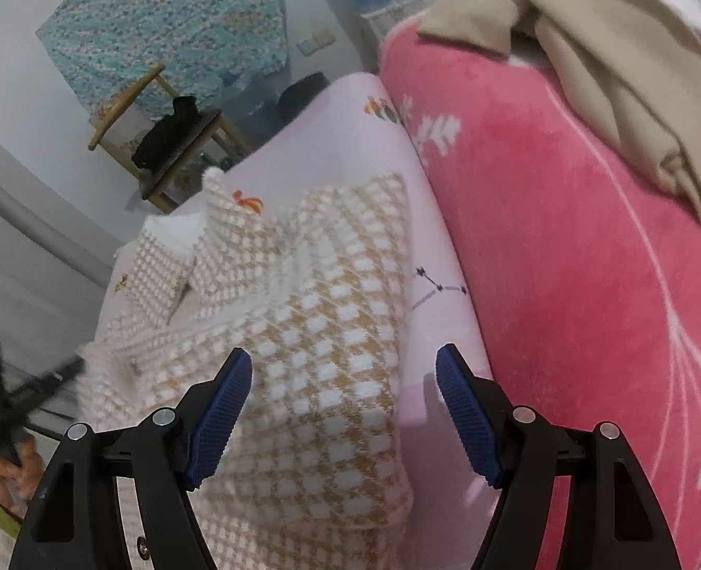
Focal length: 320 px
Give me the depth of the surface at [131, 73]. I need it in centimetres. It's 104.1 cm away.
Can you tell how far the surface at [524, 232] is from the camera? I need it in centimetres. Depth: 13.6 cm.
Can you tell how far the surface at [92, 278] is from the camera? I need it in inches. Depth: 48.2 in.
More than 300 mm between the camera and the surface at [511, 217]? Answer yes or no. no
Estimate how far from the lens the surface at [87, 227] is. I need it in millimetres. Estimated at 1137 mm.
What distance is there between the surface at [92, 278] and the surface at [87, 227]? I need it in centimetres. My estimate is 26.3 cm.
